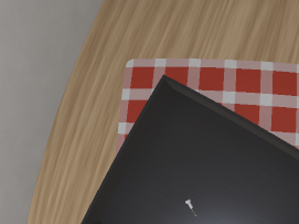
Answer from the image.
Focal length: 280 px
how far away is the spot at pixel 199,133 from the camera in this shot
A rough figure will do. about 364 millimetres
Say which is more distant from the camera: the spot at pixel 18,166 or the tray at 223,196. the spot at pixel 18,166
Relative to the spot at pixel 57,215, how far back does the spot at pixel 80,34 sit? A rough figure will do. about 387 millimetres
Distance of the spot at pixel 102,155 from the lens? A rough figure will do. about 407 millimetres
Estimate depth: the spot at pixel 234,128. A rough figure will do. about 351 millimetres
